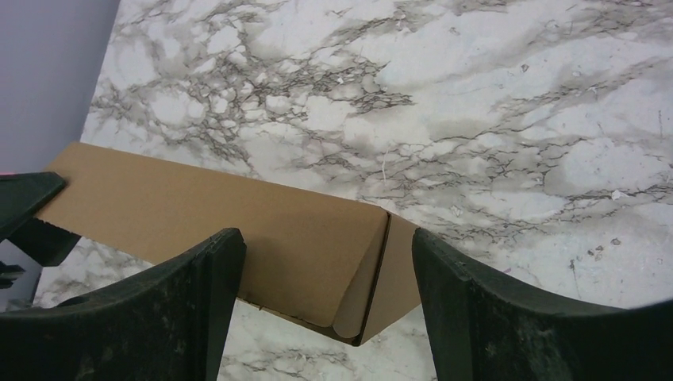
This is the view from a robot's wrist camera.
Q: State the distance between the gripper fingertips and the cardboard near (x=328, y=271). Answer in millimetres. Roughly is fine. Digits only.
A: 16
